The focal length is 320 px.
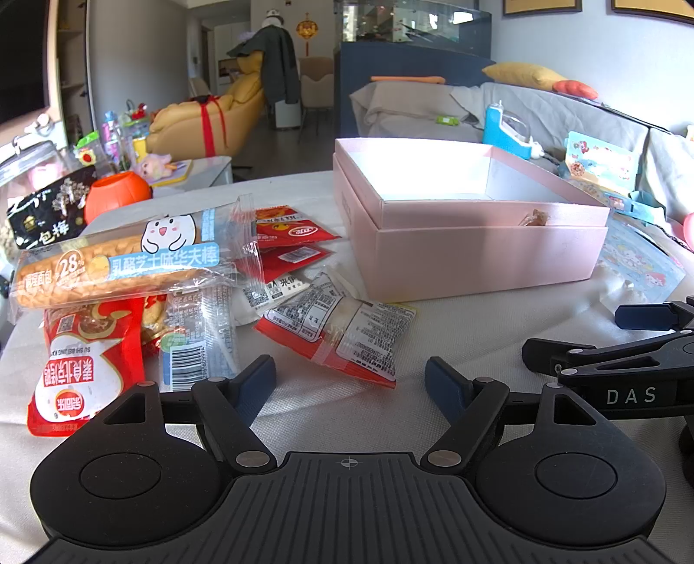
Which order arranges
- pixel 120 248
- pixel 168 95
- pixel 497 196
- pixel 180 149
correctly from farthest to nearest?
pixel 168 95, pixel 180 149, pixel 497 196, pixel 120 248

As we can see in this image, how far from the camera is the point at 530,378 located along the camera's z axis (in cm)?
15.1

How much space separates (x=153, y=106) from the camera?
2.974m

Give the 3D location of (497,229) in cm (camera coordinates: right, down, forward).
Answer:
(9.1, -3.5, 18.3)

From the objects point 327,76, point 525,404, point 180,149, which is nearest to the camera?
point 525,404

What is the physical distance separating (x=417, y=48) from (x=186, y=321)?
1947mm

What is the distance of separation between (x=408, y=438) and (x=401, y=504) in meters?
0.087

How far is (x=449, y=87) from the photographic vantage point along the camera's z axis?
147.3cm

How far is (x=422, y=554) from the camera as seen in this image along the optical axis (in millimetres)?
36

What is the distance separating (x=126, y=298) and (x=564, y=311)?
28.6 centimetres

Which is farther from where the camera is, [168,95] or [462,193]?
[168,95]

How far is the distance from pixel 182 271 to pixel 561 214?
0.777 ft

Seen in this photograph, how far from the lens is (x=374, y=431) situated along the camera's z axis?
0.132m

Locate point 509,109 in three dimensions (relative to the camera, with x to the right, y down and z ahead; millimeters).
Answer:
(774, -849, 1250)

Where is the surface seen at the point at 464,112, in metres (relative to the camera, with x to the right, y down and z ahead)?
(0.621, -0.931, 1.477)

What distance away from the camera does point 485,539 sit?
3.7cm

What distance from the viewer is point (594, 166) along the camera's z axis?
2.451 ft

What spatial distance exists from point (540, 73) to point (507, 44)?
2.072 ft

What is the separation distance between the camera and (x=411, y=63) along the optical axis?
1.500 meters

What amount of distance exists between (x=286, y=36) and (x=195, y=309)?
1.918m

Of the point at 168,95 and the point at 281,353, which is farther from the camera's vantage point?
the point at 168,95

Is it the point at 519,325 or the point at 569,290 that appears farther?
the point at 569,290

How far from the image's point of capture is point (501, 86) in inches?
50.33
